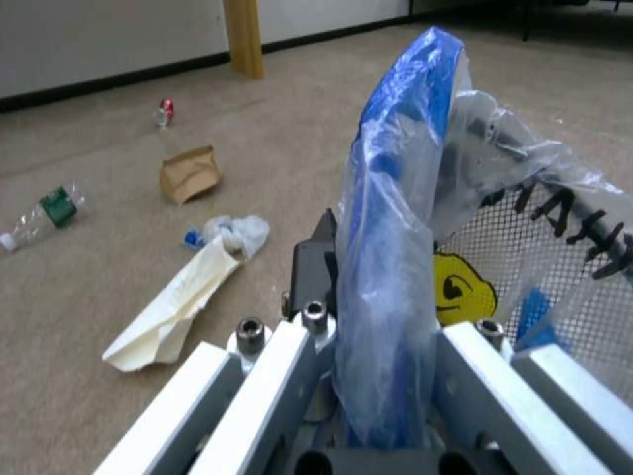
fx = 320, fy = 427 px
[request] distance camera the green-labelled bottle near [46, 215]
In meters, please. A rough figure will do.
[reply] Somewhere near 0.77m.
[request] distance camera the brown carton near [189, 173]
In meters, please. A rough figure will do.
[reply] Somewhere near 0.84m.
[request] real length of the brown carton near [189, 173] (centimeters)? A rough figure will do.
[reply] I'd put the brown carton near [189, 173] at 16cm.
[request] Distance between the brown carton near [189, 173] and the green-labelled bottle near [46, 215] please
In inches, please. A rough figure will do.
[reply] Looks like 14in.
